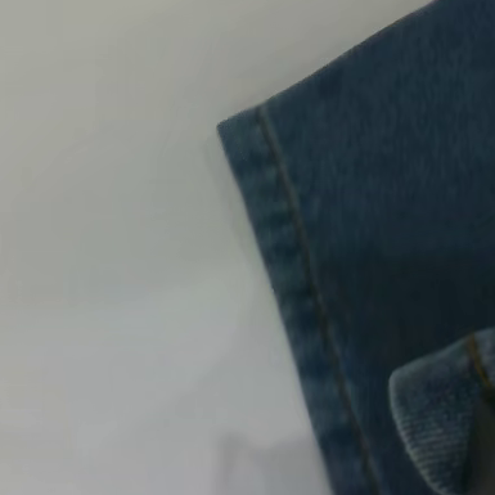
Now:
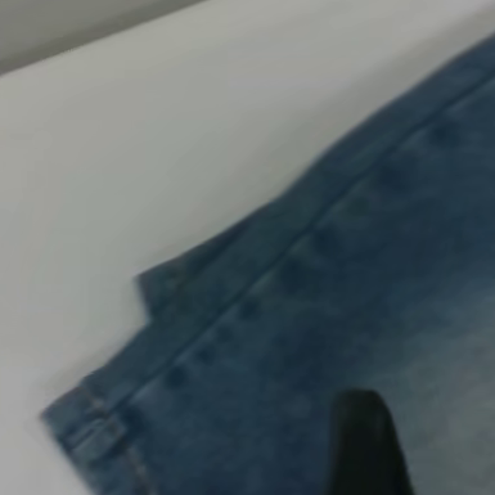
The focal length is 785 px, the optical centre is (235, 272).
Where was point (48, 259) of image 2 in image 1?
[124, 141]
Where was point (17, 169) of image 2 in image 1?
[88, 46]
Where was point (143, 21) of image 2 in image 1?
out of view
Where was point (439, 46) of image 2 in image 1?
out of view
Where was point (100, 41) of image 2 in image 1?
out of view
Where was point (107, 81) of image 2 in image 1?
out of view
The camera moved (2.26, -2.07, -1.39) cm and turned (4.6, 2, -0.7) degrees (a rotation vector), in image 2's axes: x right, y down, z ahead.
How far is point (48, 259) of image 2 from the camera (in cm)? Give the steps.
Match in image 1: (124, 141)
Lens distortion: small
With the camera's turn undone = (124, 141) rotated by (-4.6, -2, 0.7) degrees = (98, 203)
Parallax in y = 203 − 259 = -56 px
Pixels from centre = 203 − 272 = -69 px
Depth = (focal length × move down − pixels from centre × move ahead) / parallax = (785 × (-2.07) − (-69) × (-1.39)) / (-56) = (-1624.95 − 95.91) / (-56) = -1720.86 / (-56) = 30.7 cm
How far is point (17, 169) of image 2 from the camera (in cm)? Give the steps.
Match in image 1: (88, 46)
Lens distortion: small
With the camera's turn undone = (88, 46) rotated by (-4.6, -2, 0.7) degrees = (65, 110)
Parallax in y = 110 − 169 = -59 px
Pixels from centre = 110 − 272 = -162 px
Depth = (focal length × move down − pixels from centre × move ahead) / parallax = (785 × (-2.07) − (-162) × (-1.39)) / (-59) = (-1624.95 − 225.18) / (-59) = -1850.13 / (-59) = 31.4 cm
